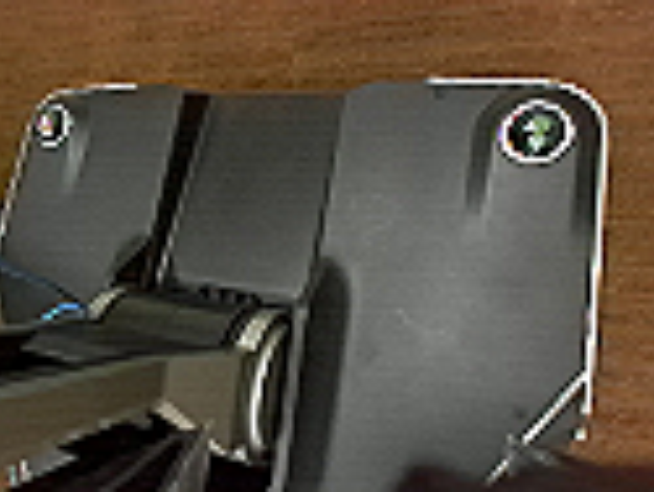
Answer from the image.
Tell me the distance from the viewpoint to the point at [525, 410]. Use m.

Around 0.390 metres.

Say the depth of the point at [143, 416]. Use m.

Around 0.291 metres.

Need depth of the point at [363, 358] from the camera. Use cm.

Around 41.8 centimetres.

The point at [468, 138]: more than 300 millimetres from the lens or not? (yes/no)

Yes.

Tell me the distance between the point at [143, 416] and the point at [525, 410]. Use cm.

Around 29.2 centimetres.

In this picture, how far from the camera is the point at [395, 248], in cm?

Around 43.3 centimetres.

